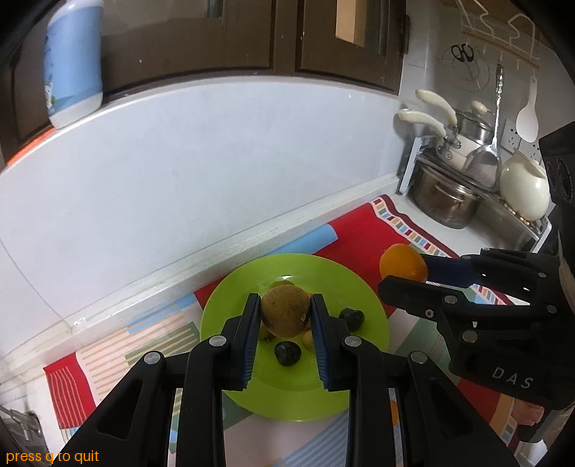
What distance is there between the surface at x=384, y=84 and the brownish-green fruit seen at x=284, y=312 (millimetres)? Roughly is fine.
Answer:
536
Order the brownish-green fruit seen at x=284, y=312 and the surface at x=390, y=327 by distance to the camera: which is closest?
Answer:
brownish-green fruit seen at x=284, y=312
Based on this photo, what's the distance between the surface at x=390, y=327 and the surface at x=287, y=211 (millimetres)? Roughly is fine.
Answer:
220
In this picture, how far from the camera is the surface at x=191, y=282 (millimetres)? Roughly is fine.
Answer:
255
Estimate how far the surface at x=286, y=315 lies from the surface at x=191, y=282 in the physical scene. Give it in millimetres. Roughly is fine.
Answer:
192
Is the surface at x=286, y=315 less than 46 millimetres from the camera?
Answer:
No
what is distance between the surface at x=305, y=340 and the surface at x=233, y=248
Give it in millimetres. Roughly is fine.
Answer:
147
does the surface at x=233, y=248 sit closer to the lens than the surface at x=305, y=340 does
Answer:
No
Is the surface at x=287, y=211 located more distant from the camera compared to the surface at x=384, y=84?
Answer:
No
